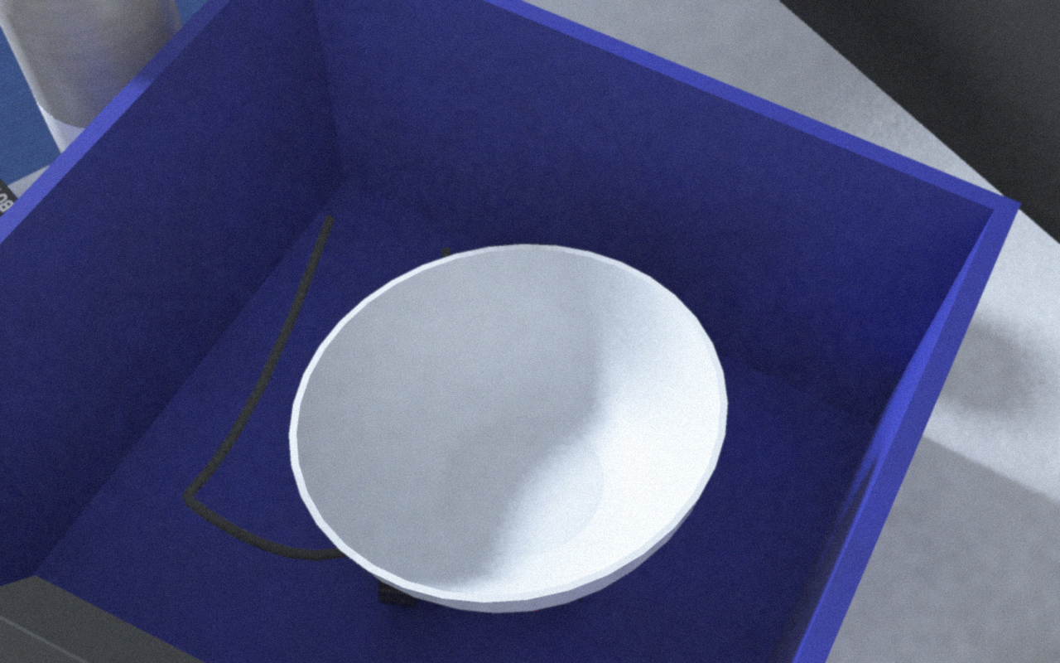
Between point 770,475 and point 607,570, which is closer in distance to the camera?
point 607,570

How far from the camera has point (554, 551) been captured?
55.5cm

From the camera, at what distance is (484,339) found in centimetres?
60.8

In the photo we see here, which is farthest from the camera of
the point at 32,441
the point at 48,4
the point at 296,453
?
the point at 32,441

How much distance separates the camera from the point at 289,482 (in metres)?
0.733

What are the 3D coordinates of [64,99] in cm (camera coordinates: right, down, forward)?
(-24.3, -12.1, 65.5)

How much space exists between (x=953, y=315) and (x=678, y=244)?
0.666 ft

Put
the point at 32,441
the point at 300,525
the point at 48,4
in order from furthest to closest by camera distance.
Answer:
the point at 300,525
the point at 32,441
the point at 48,4

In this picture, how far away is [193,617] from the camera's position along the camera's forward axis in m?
0.691

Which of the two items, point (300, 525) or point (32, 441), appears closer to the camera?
point (32, 441)

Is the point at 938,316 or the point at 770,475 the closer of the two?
the point at 938,316

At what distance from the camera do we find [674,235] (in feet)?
2.335

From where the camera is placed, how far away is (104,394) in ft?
2.259

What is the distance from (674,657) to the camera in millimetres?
684

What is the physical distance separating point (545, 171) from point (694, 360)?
0.697 feet

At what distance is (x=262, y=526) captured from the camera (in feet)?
2.358

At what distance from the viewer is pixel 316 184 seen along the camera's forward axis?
0.813 meters

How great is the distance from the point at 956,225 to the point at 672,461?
180mm

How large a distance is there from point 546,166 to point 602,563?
27.0 cm

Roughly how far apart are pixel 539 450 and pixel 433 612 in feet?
0.509

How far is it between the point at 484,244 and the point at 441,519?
0.290 metres

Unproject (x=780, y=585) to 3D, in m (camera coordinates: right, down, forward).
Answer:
(0.141, 0.143, 0.706)

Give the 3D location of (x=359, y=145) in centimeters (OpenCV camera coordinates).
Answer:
(-10.9, -11.9, 80.5)
